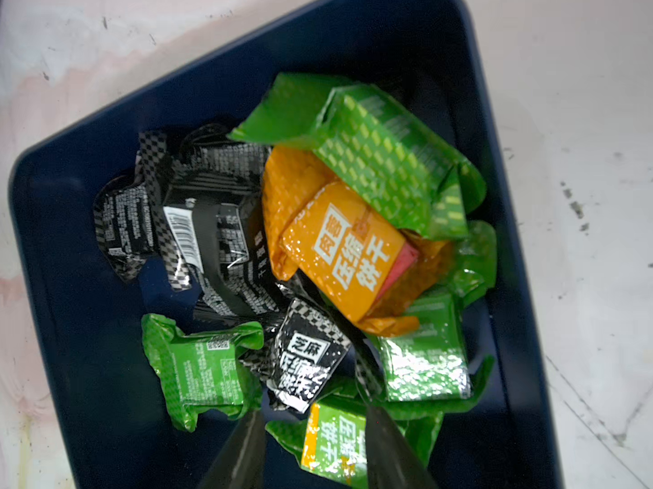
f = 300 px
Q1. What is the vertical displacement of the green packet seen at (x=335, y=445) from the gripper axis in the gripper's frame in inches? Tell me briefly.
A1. 1.6 inches down in the tool frame.

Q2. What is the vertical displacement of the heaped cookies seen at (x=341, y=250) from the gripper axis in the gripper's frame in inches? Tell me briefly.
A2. 1.7 inches up in the tool frame.

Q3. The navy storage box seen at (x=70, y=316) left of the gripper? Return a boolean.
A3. true

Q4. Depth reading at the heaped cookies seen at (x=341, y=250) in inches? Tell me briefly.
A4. I'd say 4.1 inches.

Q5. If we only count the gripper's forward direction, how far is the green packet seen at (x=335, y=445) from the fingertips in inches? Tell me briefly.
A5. 0.8 inches from the fingertips.

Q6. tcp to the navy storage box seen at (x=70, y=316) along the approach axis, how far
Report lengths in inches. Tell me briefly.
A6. Still 2.1 inches.

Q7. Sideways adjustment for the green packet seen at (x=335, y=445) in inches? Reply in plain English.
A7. 0.4 inches right to line up with the green packet seen at (x=335, y=445).

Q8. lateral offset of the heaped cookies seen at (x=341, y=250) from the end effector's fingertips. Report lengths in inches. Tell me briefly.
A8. For the heaped cookies seen at (x=341, y=250): 0.4 inches right.

